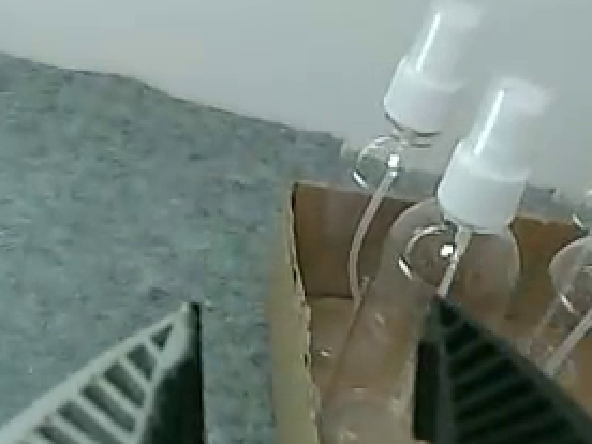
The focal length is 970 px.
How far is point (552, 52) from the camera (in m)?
0.494
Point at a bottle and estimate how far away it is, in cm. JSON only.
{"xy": [451, 245], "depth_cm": 28.7}
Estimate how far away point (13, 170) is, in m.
0.427
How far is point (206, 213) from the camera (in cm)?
43.4
